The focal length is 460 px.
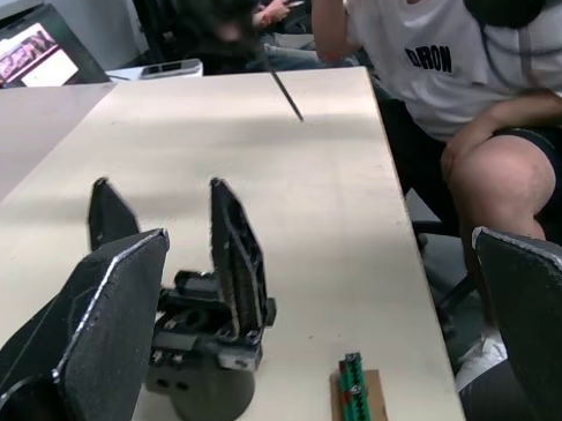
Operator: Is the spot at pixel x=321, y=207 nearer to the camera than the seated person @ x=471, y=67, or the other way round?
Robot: The spot at pixel x=321, y=207.
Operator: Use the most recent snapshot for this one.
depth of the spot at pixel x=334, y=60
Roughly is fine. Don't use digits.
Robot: Ninety-two centimetres.
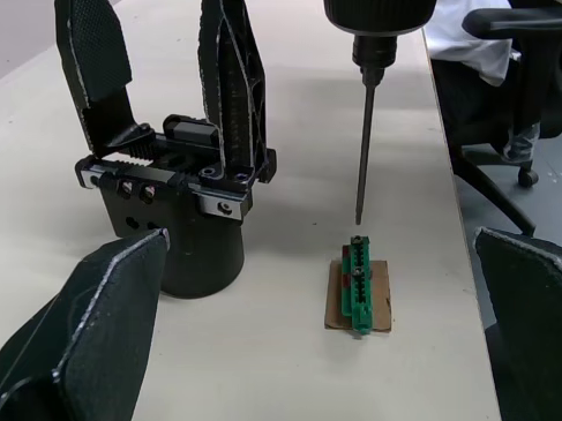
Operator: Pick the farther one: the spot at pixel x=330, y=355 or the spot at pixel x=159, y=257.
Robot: The spot at pixel x=330, y=355.
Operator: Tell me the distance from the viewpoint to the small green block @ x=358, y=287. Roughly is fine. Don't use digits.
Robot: Twenty centimetres.
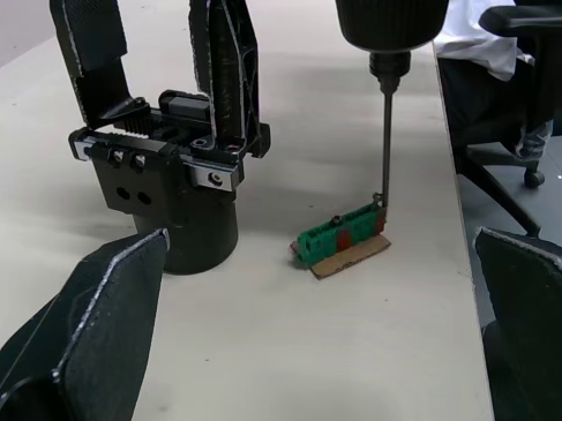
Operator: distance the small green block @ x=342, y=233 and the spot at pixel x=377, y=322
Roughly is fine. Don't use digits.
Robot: Four centimetres.
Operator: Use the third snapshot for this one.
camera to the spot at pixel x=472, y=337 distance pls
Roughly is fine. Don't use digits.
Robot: Eighteen centimetres.
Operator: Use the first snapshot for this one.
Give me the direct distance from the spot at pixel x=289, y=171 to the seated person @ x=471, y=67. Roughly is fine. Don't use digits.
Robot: Fifty-four centimetres.
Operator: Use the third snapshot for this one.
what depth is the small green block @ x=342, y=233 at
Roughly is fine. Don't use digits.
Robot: Twenty-one centimetres.
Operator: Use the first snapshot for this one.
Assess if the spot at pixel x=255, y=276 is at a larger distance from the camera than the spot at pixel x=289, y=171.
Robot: No.
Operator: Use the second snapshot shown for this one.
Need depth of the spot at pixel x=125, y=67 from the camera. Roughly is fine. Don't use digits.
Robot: Nineteen centimetres.
